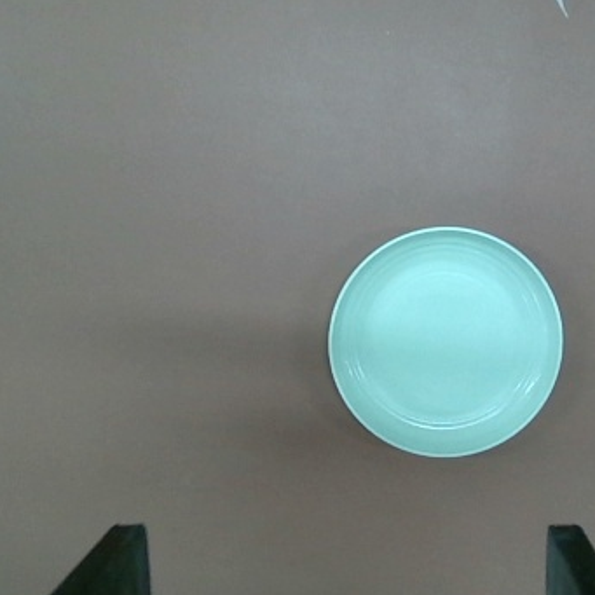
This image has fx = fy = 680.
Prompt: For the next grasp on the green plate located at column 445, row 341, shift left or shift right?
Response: right

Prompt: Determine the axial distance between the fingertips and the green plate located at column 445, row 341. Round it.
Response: 43 centimetres

